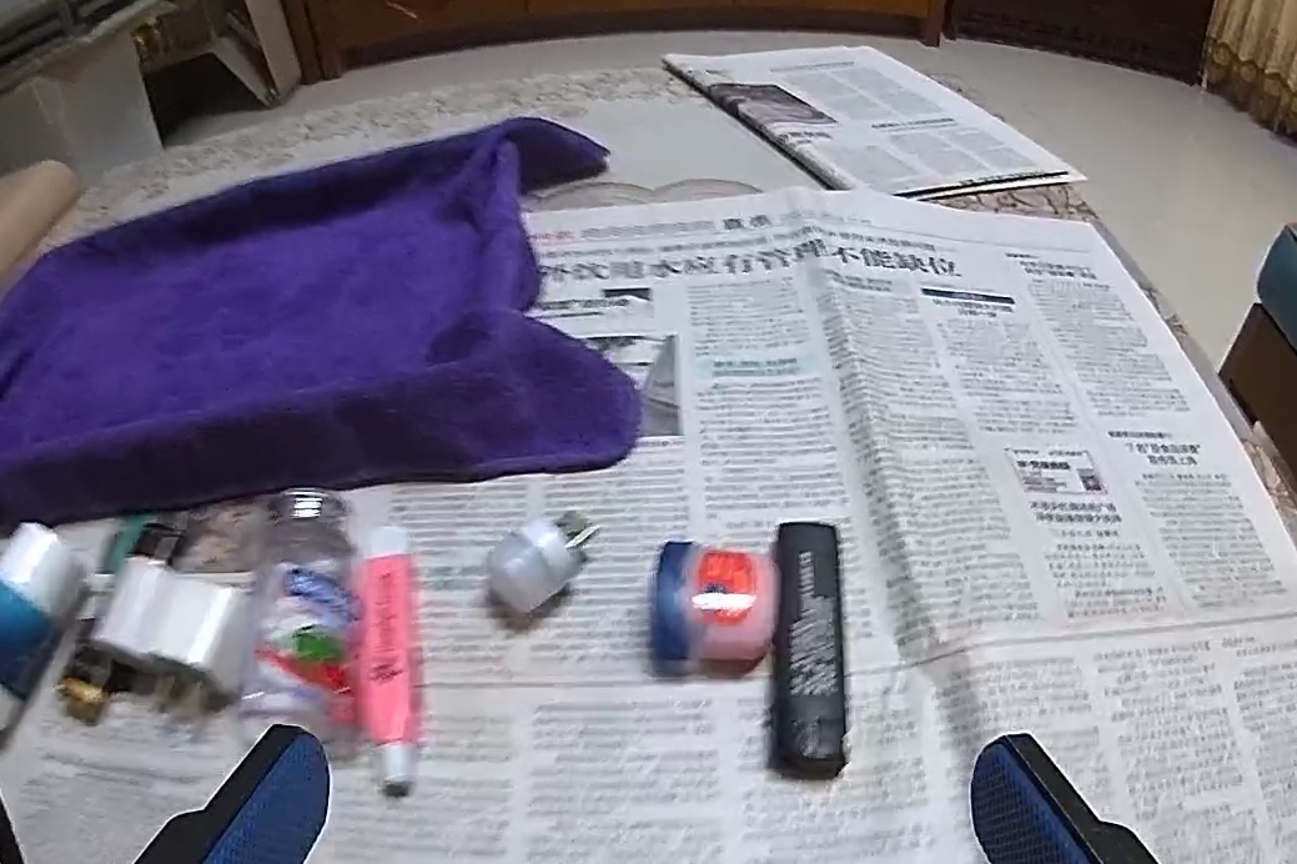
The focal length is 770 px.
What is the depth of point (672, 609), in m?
0.213
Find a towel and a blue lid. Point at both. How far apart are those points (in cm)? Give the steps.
Towel: pixel (332, 327), depth: about 32.4 cm
Blue lid: pixel (672, 563), depth: about 22.1 cm
Gap across the image: about 18.1 cm
Depth gap = 32.4 - 22.1 = 10.3 cm
Distance = sqrt(gap across the image^2 + depth gap^2) = sqrt(18.1^2 + 10.3^2) = 20.8 cm
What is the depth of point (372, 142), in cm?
47.2
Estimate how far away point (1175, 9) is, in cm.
163.3
